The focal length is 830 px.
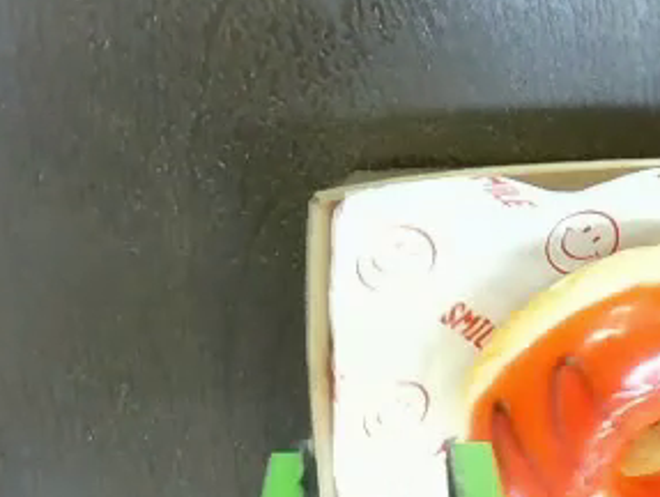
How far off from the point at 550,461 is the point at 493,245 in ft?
0.166

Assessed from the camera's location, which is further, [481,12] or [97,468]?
[97,468]

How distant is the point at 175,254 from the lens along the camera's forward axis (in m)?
0.197

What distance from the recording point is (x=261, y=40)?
174mm

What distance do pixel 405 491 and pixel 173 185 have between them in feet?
0.312

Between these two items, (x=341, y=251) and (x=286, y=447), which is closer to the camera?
(x=341, y=251)

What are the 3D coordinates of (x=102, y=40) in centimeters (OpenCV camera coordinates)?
(-5.0, -4.5, 17.4)

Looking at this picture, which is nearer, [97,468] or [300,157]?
[300,157]

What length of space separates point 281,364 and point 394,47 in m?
0.085

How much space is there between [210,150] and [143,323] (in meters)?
0.050

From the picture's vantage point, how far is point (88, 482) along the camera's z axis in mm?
231

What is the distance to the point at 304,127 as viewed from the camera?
18.3cm

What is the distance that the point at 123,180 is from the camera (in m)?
0.189

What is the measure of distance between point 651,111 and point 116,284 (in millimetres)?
135

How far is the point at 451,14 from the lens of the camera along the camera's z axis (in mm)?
171

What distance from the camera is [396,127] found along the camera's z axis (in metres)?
0.183

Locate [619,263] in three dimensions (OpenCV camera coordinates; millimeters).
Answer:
(63, 3, 175)

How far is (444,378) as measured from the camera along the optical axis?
196 millimetres

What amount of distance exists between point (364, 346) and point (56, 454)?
0.335 feet

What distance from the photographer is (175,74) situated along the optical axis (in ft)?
0.583

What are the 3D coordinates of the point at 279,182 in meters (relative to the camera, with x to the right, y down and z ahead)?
(-0.012, -0.015, 0.189)
